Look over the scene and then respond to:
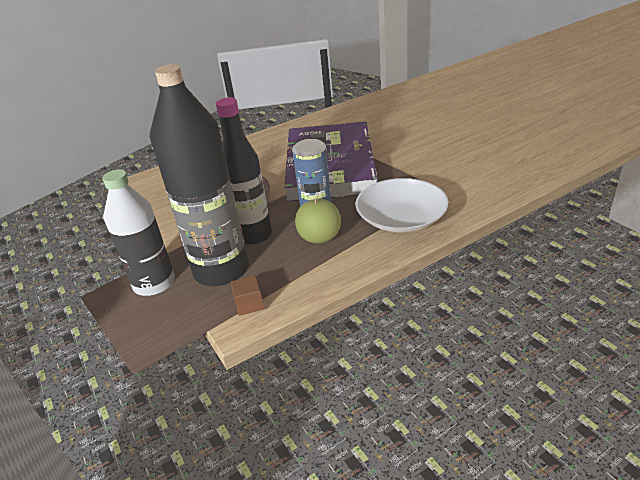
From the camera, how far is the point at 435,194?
89.7cm

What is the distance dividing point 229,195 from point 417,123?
1.909 feet

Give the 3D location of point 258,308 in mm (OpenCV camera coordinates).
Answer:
(-85, 94, 743)

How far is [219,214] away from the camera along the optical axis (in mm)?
734

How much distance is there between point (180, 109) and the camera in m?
0.655

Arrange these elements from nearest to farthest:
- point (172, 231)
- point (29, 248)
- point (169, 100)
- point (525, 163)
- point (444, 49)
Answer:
point (169, 100)
point (172, 231)
point (525, 163)
point (29, 248)
point (444, 49)

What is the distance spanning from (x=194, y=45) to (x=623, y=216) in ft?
8.743

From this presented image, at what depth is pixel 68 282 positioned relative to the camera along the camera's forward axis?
7.819 ft

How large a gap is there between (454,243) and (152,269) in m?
0.457

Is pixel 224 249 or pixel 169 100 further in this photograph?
pixel 224 249

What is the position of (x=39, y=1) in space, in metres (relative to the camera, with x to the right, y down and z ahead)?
(-1.399, -1.190, 2.689)

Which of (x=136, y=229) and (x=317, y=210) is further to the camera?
(x=317, y=210)

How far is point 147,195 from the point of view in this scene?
1.038 m

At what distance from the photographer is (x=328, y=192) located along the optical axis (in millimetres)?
877

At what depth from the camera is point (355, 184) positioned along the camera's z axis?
0.949 m

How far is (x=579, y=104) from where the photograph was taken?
1172 millimetres

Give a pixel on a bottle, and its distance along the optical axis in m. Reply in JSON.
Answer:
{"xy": [136, 236], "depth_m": 0.735}

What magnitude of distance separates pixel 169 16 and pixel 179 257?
9.357 feet
